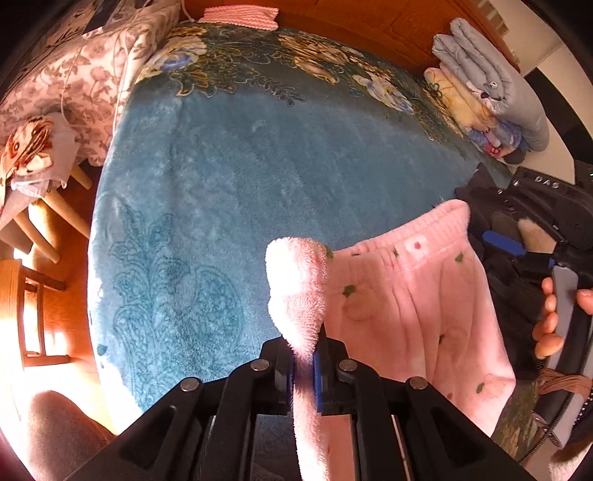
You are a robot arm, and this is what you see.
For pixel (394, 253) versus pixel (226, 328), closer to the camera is pixel (226, 328).
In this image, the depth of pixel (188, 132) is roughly 21.4 centimeters.
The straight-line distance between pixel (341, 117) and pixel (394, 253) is 25.7 centimeters.
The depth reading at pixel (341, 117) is 32.6 centimeters.
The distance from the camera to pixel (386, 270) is 21.5 centimeters.
